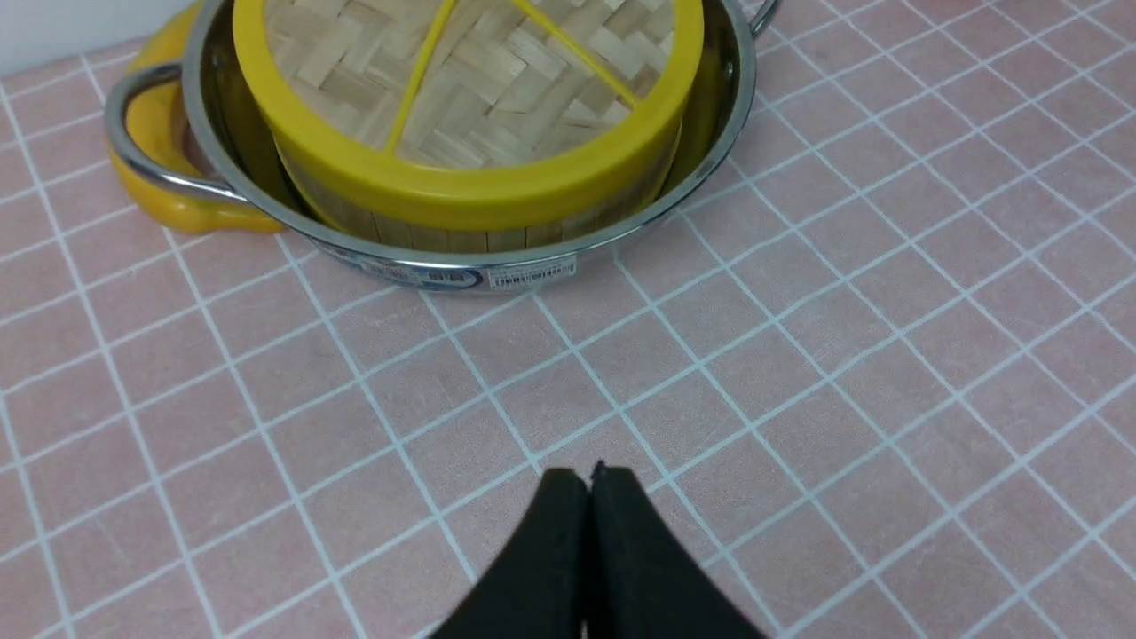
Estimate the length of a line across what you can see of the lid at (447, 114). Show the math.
Physical span ≈ 17.5 cm
Opposite edges: (265, 114), (680, 114)
Apparent span = 680 - 265 = 415 px
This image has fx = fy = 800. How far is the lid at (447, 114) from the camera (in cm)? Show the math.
Depth = focal length · physical span / apparent span = 800 · 17.5 / 415 = 33.7 cm
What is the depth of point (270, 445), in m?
0.348
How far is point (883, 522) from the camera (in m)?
0.346
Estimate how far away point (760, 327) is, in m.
0.393
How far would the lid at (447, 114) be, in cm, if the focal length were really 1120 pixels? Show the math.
Depth = focal length · physical span / apparent span = 1120 · 17.5 / 415 = 47.2 cm
